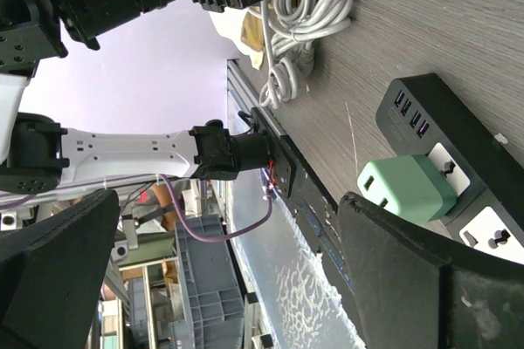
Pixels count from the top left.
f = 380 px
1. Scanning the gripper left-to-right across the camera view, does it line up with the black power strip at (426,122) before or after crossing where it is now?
After.
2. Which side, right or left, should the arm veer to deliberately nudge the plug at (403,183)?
Right.
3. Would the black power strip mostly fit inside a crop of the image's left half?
No.
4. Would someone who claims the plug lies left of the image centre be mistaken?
Yes.
